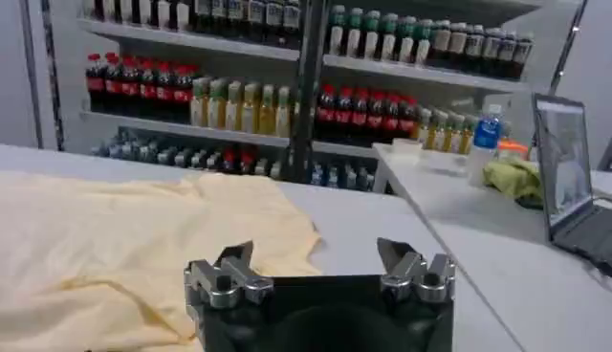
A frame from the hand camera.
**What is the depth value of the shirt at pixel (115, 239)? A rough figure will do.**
Its depth is about 0.37 metres.

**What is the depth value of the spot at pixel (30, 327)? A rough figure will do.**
Its depth is about 0.23 metres.

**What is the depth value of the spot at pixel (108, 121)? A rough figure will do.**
Its depth is about 1.33 metres.

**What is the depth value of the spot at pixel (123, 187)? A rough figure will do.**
Its depth is about 0.50 metres.

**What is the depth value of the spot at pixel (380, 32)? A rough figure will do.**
Its depth is about 1.32 metres.

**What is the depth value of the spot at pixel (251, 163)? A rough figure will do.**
Its depth is about 1.43 metres.

